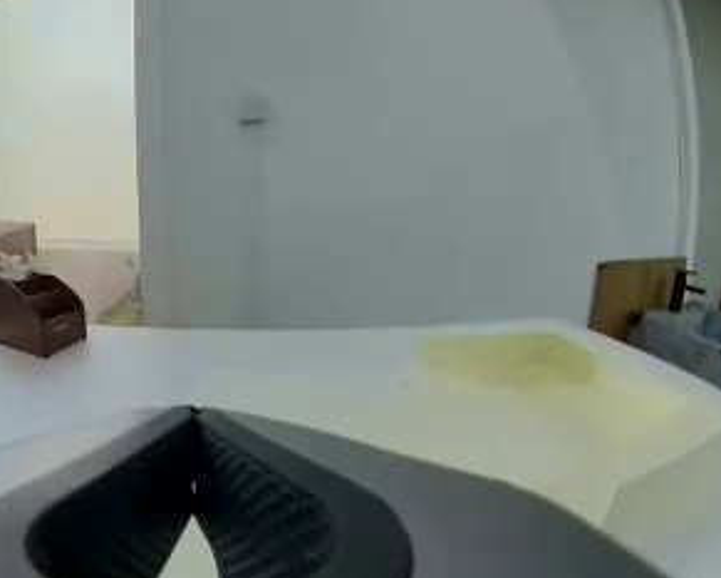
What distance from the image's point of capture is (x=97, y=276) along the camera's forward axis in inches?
49.53

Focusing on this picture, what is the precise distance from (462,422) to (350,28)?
3.698 feet

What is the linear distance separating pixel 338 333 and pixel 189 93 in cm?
86.4

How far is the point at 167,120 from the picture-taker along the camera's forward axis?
960 mm

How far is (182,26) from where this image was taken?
89.0cm

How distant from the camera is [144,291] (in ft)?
3.493

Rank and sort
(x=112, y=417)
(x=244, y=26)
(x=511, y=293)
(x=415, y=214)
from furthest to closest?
(x=511, y=293) → (x=415, y=214) → (x=244, y=26) → (x=112, y=417)

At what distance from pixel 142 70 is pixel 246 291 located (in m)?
0.796

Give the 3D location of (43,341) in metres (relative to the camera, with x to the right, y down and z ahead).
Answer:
(-0.447, 0.096, 0.415)

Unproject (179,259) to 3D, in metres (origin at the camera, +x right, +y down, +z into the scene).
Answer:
(-0.563, -0.086, 1.091)

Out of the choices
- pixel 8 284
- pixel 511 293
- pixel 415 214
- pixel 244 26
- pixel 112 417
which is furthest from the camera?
pixel 511 293

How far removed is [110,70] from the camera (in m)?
1.068

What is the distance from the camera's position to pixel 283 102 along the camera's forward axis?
1.049 m

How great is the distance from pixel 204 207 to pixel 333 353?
73.0 cm

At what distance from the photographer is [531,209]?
4.508 feet

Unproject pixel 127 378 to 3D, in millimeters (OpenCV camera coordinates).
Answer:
(-294, 130, 428)

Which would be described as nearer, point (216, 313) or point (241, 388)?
point (241, 388)

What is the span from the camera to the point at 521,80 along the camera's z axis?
1247 mm

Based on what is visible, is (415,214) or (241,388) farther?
(415,214)

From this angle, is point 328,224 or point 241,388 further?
point 328,224

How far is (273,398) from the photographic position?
448 millimetres

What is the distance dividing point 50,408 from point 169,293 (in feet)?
2.706

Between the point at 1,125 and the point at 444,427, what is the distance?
6.056 ft
